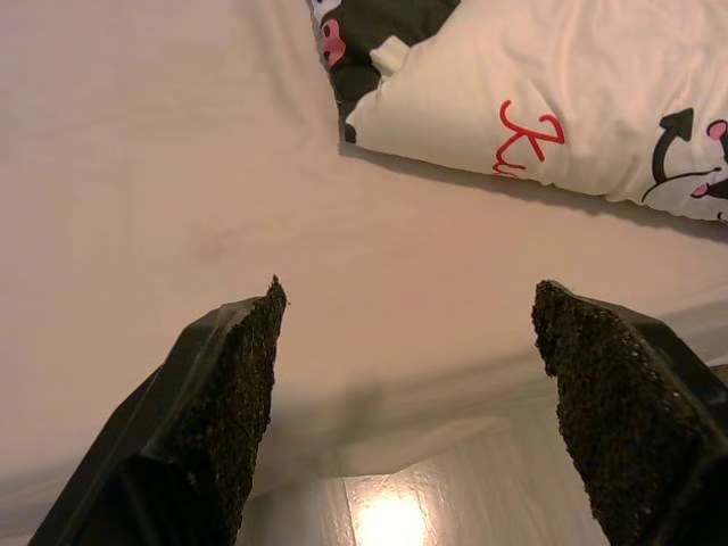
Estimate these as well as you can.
**Can you tell if pixel [634, 76] is more than 0.5 meters away from the camera?
Options: No | Yes**
No

**how far is pixel [546, 102] from pixel [294, 97] in real life
Options: 0.20 meters | 0.05 meters | 0.37 meters | 0.10 meters**
0.20 meters

**From the camera's point of view, is pixel [26, 471] or pixel [158, 416] farther away?
Options: pixel [26, 471] | pixel [158, 416]**
pixel [26, 471]

**Verify: pixel [294, 97] has smaller depth from the camera than pixel [546, 102].
Options: Yes | No**
No

**Which object, pixel [183, 91] or pixel [670, 162], has more distance to the camera?
Options: pixel [183, 91] | pixel [670, 162]**
pixel [183, 91]

**How far would I have to move to get from pixel [183, 91] to pixel [634, 76] in a straight line?
Options: 0.07 meters | 0.20 meters | 0.33 meters | 0.12 meters**
0.33 meters

